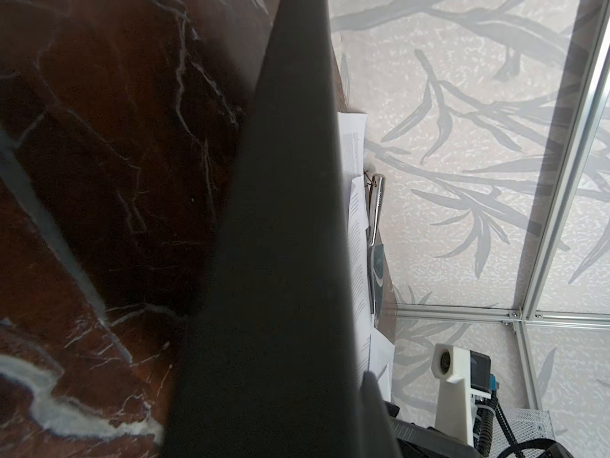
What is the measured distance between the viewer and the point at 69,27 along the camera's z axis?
0.15 metres

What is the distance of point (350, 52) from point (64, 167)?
18.04 inches

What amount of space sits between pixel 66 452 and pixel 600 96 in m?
0.64

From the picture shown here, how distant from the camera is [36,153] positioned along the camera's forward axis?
0.474 ft

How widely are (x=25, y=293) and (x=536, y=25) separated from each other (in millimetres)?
581

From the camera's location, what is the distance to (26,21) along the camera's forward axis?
141 millimetres

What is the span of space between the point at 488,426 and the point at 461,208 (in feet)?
1.59

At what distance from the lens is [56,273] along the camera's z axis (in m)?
0.15

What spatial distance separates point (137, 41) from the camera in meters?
0.18

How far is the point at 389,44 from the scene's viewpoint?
1.529 feet

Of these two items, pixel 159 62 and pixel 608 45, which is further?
pixel 608 45

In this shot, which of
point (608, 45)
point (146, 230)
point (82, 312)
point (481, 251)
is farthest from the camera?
point (481, 251)

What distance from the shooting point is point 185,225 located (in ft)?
0.69

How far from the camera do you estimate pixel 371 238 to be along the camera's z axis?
2.046 feet

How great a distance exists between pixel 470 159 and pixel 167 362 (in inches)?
22.87

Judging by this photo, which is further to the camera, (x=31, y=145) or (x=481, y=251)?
(x=481, y=251)

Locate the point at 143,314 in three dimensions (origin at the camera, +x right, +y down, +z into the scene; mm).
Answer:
(-85, 43, 187)

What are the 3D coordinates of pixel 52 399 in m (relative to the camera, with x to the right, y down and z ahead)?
(-0.102, 0.065, 0.151)

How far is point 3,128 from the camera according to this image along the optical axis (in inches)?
5.33

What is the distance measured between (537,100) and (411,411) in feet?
2.54

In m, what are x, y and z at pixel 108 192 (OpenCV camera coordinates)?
(-0.095, -0.017, 0.170)

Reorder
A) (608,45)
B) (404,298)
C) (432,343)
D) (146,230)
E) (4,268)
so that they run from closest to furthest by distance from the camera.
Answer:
(4,268) → (146,230) → (608,45) → (432,343) → (404,298)

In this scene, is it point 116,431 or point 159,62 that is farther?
point 159,62
